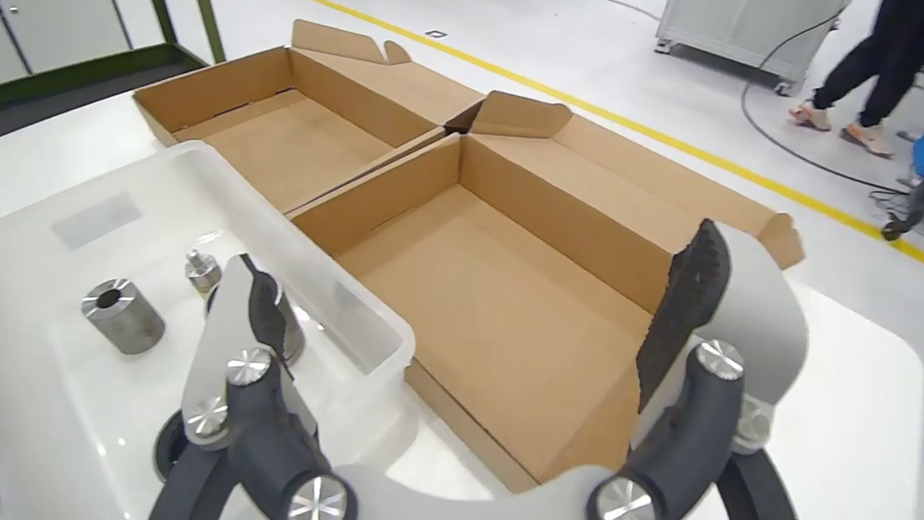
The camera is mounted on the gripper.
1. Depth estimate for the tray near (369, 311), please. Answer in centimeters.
It's about 26.5cm away.
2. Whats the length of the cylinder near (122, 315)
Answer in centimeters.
Approximately 6.1cm.
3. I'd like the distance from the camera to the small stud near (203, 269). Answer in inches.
Roughly 12.8in from the viewpoint.
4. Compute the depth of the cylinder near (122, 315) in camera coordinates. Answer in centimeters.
29.1cm.
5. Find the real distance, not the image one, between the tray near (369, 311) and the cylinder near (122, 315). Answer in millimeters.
I'd say 196mm.
